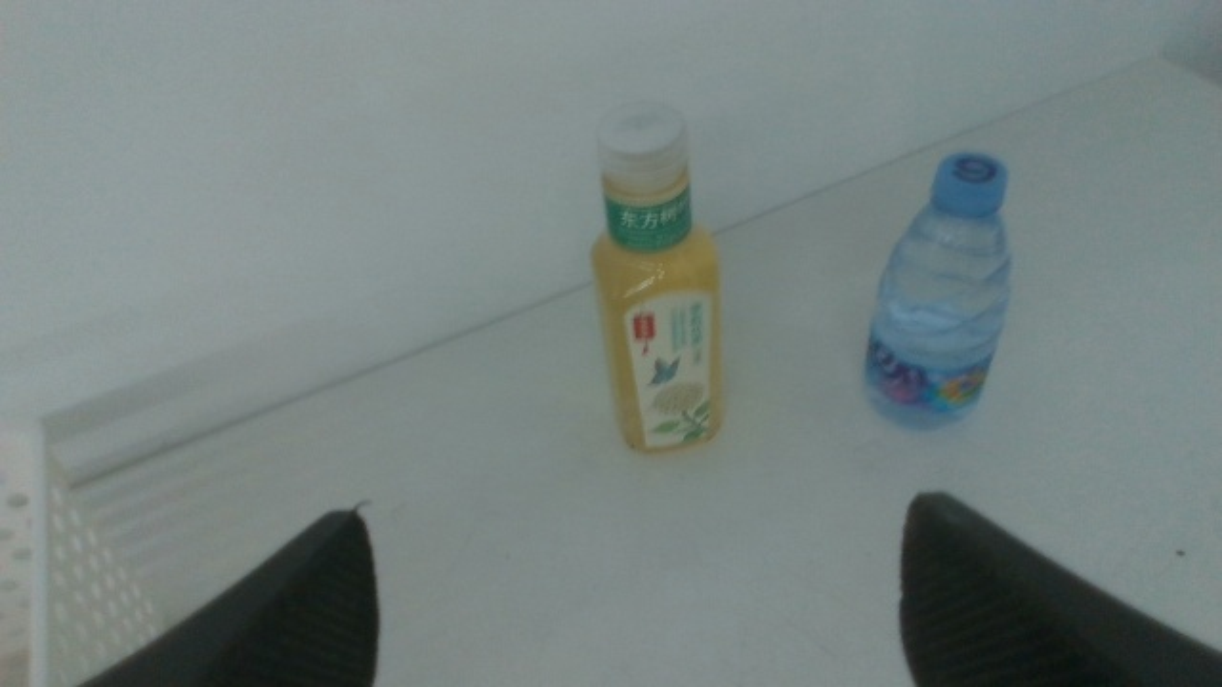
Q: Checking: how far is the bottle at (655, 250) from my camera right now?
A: About 40.0 centimeters.
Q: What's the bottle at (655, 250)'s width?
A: About 5.9 centimeters.
